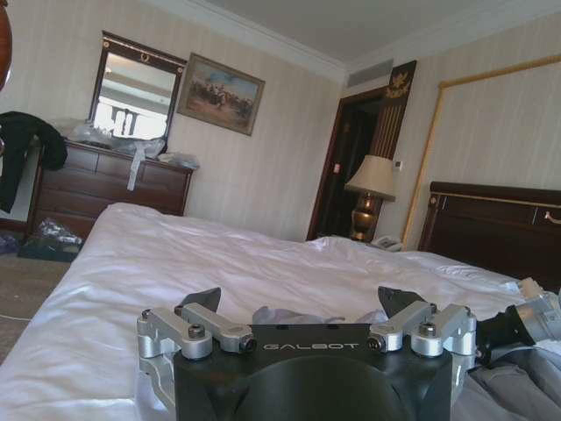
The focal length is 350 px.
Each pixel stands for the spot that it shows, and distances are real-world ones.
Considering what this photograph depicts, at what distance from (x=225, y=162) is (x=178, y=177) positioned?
758 mm

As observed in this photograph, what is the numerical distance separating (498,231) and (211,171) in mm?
2686

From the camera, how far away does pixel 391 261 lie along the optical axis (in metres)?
1.539

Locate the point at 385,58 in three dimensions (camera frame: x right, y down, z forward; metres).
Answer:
(1.049, -1.587, 3.484)

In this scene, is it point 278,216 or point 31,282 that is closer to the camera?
point 31,282

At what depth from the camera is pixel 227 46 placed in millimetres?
3575

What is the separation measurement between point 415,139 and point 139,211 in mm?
2325

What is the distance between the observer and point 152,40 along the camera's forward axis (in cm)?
329.1

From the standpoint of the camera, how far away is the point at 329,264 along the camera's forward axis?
1.419 m

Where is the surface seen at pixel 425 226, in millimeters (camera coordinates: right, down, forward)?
(1063, 88, 2548)

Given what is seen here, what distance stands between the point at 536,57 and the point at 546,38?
0.365 feet

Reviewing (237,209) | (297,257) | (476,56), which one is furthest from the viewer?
(237,209)

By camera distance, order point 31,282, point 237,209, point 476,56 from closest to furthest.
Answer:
point 31,282 → point 476,56 → point 237,209

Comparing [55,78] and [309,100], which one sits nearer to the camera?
[55,78]

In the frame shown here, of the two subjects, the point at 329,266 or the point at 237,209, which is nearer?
the point at 329,266

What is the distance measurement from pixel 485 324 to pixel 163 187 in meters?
2.859

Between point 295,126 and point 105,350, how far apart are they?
150.11 inches

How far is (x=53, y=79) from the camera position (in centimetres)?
302.2

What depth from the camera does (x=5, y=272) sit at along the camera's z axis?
6.975 ft

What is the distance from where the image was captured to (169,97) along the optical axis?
11.112 feet

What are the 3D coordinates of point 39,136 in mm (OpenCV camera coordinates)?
(-1780, -575, 2511)

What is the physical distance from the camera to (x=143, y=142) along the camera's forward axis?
9.784 feet

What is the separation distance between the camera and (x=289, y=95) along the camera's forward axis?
3.919m
